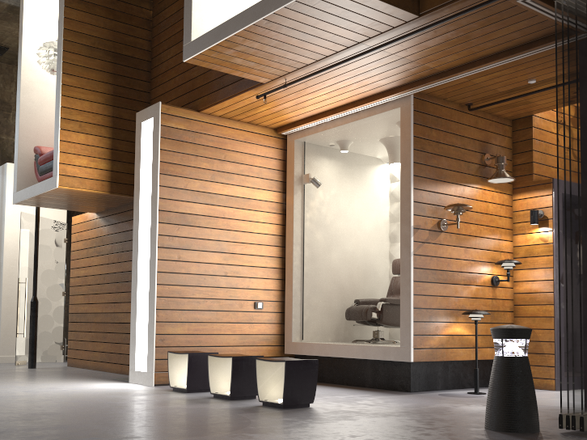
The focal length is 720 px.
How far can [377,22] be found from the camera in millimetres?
5804

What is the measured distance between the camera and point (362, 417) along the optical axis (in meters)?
5.19

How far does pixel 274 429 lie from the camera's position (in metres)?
4.52

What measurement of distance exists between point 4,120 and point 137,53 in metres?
4.35

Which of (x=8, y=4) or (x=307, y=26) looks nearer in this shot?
(x=307, y=26)

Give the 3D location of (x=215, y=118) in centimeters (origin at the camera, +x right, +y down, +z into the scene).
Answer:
(-90, -116, 834)

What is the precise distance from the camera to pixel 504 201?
8.24 m

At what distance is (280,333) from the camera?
8608 millimetres

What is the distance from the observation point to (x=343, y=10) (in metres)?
5.59

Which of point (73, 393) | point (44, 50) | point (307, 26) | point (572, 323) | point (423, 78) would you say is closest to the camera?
point (572, 323)

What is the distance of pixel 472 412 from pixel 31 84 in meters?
7.24

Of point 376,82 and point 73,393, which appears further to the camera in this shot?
point 376,82

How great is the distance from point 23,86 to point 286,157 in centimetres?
372

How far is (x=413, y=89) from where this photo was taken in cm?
720

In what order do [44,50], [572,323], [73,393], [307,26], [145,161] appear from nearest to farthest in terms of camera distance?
[572,323], [307,26], [73,393], [145,161], [44,50]

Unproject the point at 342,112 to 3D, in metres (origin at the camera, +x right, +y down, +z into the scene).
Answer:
(0.53, -1.17, 7.99)

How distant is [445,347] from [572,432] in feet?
8.99

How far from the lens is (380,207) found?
9656 mm

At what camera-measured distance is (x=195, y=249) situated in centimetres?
797

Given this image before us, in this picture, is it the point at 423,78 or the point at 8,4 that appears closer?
the point at 423,78

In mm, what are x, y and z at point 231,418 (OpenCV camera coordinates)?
(-442, 1420, 5027)

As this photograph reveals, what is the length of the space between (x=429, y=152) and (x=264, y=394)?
3.14 m

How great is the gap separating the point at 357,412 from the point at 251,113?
397 centimetres
